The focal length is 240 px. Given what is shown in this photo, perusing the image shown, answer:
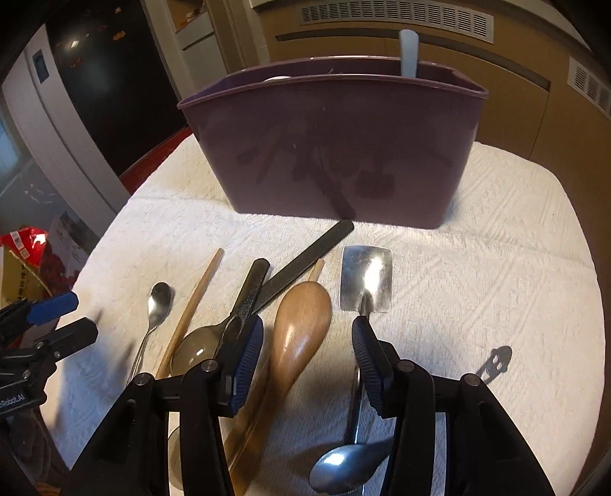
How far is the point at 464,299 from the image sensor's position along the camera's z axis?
0.407 feet

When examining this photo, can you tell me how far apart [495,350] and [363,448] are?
3.83 inches

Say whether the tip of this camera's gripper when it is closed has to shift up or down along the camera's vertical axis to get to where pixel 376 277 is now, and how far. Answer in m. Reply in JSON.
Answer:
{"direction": "up", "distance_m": 0.025}

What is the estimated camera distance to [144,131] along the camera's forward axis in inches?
59.94

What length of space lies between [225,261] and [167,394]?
11.6 cm

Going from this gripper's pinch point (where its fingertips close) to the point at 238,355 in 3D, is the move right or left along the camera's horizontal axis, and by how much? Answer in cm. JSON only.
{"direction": "left", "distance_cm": 2.8}

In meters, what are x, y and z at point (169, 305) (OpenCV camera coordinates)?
(-0.104, 0.036, 0.156)

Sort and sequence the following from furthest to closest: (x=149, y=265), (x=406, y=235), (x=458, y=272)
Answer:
1. (x=149, y=265)
2. (x=406, y=235)
3. (x=458, y=272)

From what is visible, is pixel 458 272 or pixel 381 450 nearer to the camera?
pixel 381 450

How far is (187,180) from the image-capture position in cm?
24.7

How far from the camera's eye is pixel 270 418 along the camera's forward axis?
10.3 cm

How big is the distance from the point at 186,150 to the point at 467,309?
39.1cm

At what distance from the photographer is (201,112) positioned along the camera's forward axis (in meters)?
0.114

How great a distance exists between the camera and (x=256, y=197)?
0.571 feet

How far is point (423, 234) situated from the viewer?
6.09 inches

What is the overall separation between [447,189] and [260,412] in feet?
0.559

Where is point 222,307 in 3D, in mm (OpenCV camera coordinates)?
(-57, 33, 149)

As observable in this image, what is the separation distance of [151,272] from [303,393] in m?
0.163

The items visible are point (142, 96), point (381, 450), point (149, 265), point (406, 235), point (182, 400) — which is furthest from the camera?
point (142, 96)

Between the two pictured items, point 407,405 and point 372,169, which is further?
point 372,169

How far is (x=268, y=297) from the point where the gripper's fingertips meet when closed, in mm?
32

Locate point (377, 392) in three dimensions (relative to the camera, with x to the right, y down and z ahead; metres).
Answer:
(0.025, 0.048, 0.072)

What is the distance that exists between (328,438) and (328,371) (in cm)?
3.9

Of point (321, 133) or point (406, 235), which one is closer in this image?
point (321, 133)

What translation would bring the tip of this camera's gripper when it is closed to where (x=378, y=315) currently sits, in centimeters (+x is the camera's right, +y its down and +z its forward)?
(4.1, -0.3, 0.1)

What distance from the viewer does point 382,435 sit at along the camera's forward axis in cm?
9.3

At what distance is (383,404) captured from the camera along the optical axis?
6.5cm
